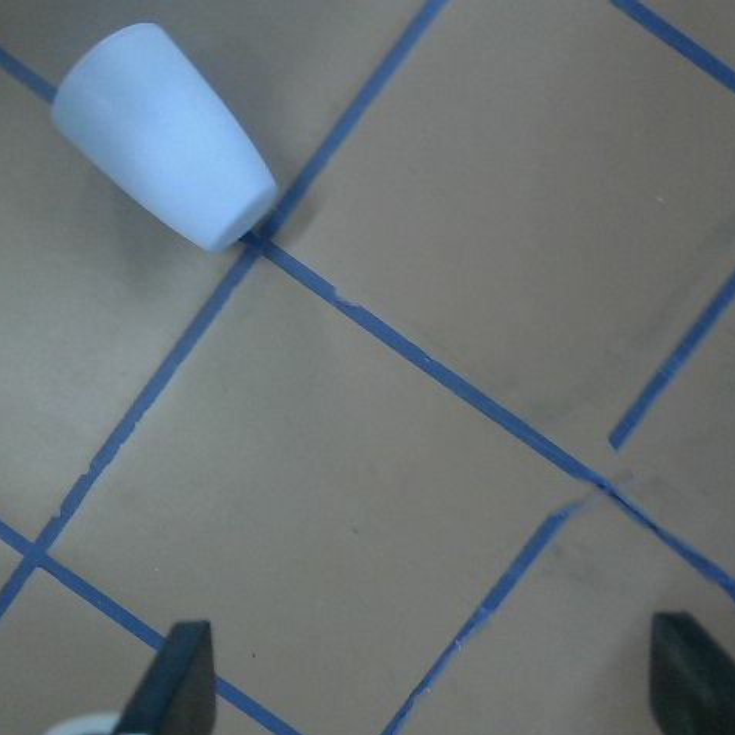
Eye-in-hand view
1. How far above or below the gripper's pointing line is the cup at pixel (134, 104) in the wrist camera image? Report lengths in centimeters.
That's 17.2 centimeters up, gripper frame.
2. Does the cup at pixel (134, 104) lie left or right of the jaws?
Left!
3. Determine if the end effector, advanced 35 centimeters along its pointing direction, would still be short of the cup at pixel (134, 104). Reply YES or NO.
NO
